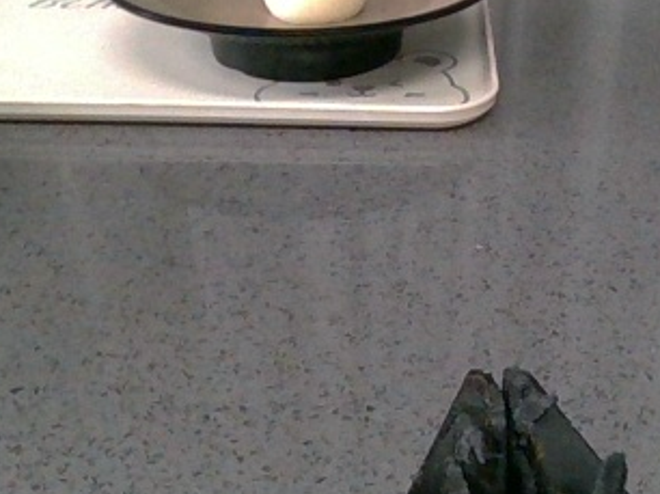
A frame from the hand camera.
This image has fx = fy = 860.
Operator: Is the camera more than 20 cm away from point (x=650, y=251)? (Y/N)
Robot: Y
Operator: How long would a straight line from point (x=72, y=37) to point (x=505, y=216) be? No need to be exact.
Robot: about 33 cm
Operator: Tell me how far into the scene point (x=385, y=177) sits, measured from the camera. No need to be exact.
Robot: about 38 cm
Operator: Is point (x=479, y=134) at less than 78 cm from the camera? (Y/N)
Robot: Y
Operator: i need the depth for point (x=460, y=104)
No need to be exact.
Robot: about 44 cm
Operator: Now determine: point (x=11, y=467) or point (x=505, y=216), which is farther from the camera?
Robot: point (x=505, y=216)
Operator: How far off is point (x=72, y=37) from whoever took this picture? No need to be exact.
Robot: about 55 cm
